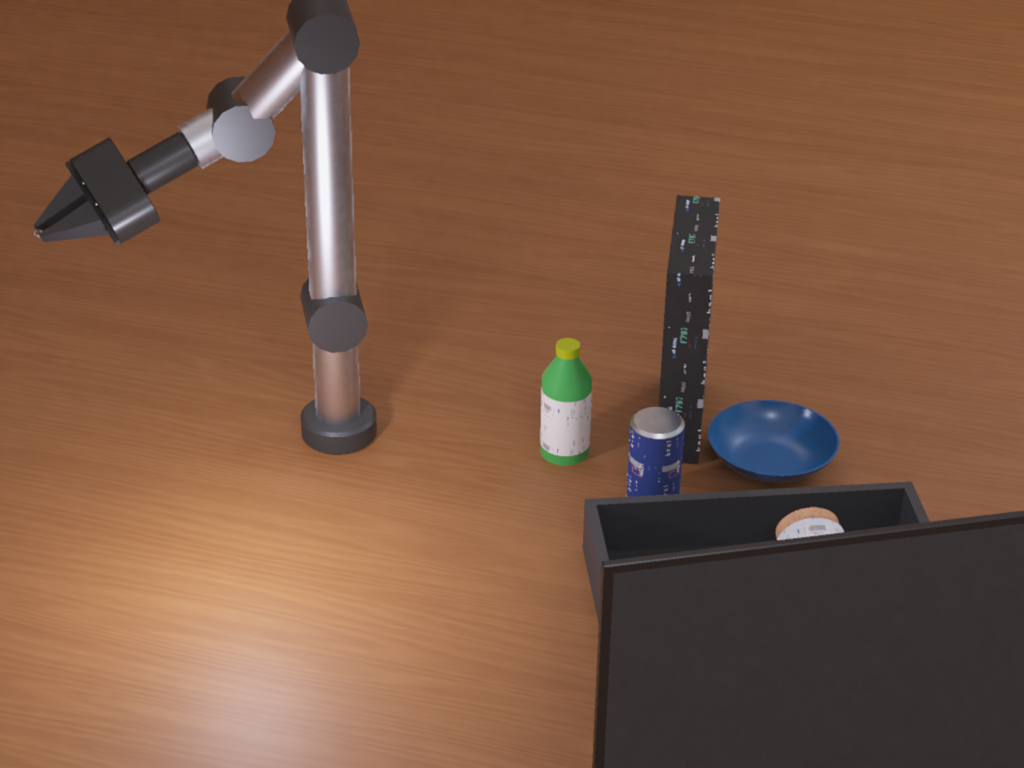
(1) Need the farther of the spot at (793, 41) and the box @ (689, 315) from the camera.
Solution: The spot at (793, 41).
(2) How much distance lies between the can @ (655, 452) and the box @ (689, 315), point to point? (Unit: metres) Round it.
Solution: Roughly 0.2 metres.
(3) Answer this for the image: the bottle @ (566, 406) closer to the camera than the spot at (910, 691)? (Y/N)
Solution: N.
